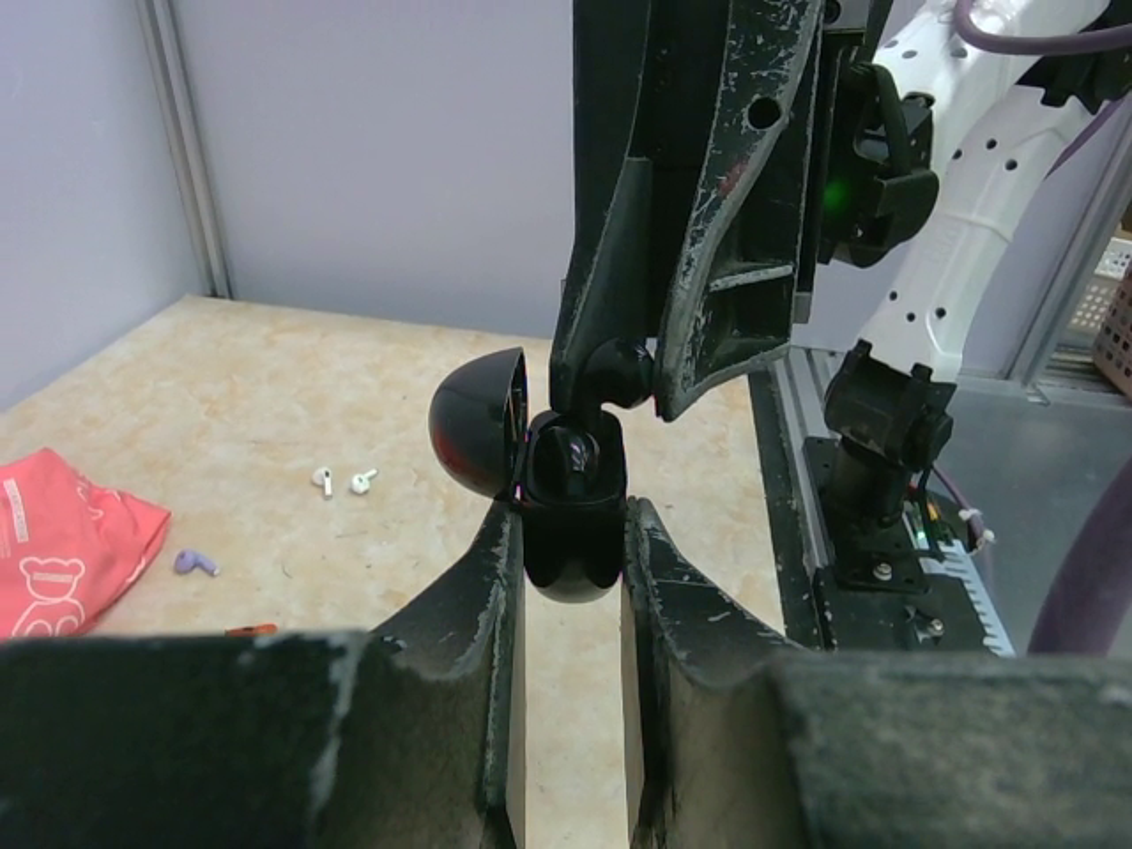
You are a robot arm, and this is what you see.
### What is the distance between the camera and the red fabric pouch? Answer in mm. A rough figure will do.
Looks like 432 mm.

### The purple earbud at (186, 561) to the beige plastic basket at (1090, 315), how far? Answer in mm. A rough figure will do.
~1017 mm

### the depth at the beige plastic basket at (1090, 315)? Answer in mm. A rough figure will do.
Somewhere near 852 mm.

